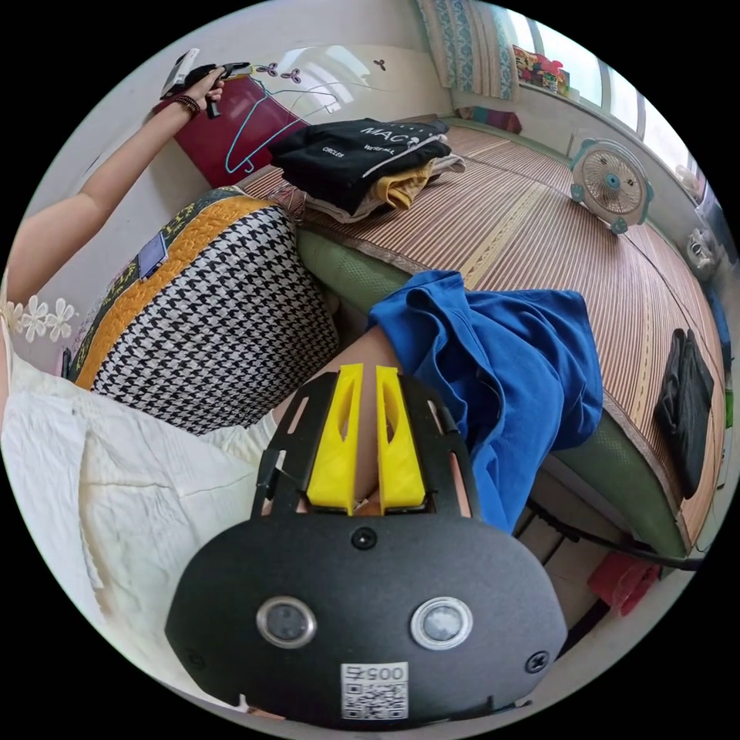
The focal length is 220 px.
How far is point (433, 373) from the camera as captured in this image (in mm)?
231

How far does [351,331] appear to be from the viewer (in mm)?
905

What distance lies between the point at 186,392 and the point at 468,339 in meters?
0.639

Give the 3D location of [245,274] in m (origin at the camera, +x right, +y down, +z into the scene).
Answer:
(-0.295, -0.229, 0.420)

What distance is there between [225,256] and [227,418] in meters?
0.501

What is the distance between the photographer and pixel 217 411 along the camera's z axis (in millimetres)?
562

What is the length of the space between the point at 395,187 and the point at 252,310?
1.547 feet

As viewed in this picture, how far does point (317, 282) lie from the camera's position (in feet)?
1.975

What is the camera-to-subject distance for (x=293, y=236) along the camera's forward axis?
0.462 meters

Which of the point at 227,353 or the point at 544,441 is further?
the point at 227,353

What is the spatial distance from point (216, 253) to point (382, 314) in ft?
1.278

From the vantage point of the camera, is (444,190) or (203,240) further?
(444,190)

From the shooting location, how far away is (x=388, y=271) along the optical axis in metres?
0.424

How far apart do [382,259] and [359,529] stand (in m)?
0.473

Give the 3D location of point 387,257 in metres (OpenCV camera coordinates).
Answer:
(0.032, -0.246, 0.421)

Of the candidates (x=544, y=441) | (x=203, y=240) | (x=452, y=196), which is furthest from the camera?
(x=452, y=196)

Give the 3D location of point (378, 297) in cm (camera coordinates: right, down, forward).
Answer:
(1.5, -16.5, 44.9)

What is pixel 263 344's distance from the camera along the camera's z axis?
58.9 centimetres

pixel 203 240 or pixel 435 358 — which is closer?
pixel 435 358

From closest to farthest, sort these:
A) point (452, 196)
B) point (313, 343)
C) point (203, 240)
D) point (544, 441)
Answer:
point (544, 441), point (203, 240), point (452, 196), point (313, 343)

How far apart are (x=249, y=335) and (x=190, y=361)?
177 mm

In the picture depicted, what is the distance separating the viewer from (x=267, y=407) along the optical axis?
0.752 m

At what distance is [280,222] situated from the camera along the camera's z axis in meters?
0.416
